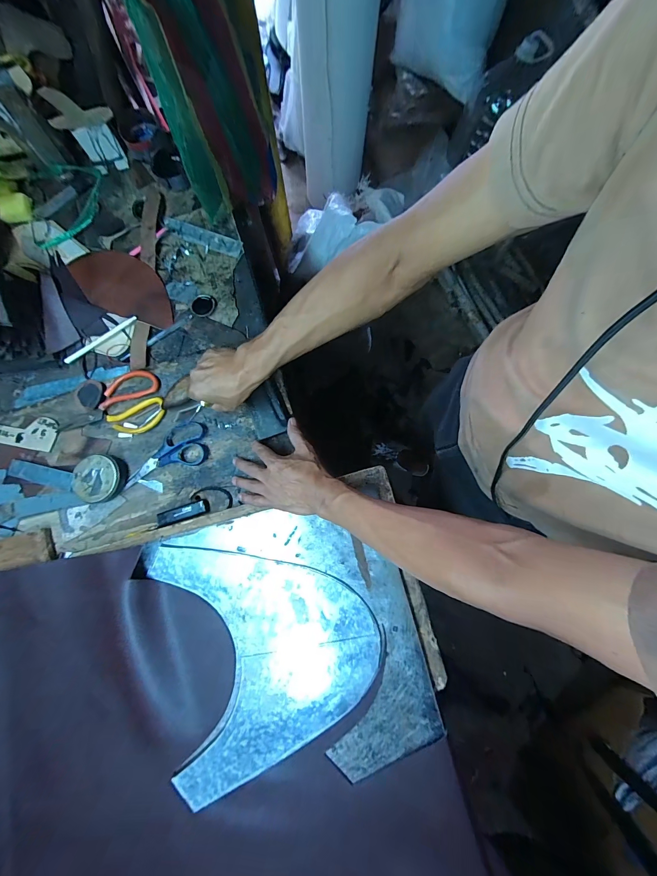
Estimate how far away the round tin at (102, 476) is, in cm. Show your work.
Edges: (72, 478), (126, 478)
True size across the line of sight: about 8.7 cm
Size in pixels = 126 - 72 = 54 px
Focal length: about 320 px
Depth = focal length * true size / size in pixels = 320 * 8.7 / 54 = 51.6 cm
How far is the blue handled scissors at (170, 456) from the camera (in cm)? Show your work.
Edges: (125, 484), (207, 456)
True size across the line of sight: about 13.9 cm
Size in pixels = sqrt((207 - 125)^2 + (484 - 456)^2) = 87 px
Depth = focal length * true size / size in pixels = 320 * 13.9 / 87 = 51.1 cm
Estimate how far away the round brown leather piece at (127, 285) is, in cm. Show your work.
Edges: (67, 268), (171, 305)
True size across the line of sight: about 20.3 cm
Size in pixels = sqrt((171 - 67)^2 + (305 - 268)^2) = 110 px
Depth = focal length * true size / size in pixels = 320 * 20.3 / 110 = 59.1 cm
